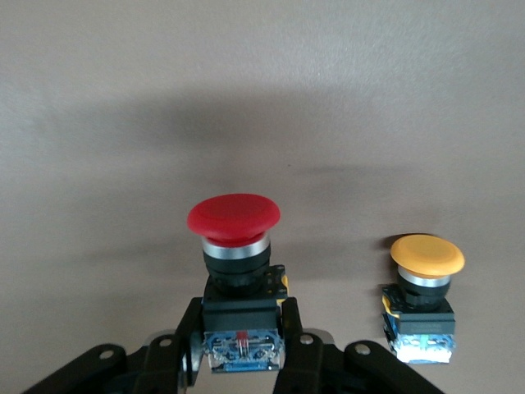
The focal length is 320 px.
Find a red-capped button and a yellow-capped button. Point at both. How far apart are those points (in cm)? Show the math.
Red-capped button: at (234, 221), depth ≈ 12.7 cm
Yellow-capped button: at (429, 256), depth ≈ 17.9 cm
Offset in the image plane ≈ 10.8 cm
Depth offset = 17.9 − 12.7 = 5.2 cm
Distance = √(offset in the image plane² + depth offset²) = √(10.8² + 5.2²) = 12.0 cm
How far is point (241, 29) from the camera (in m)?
0.170
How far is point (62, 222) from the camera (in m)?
0.215
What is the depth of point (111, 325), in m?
0.240
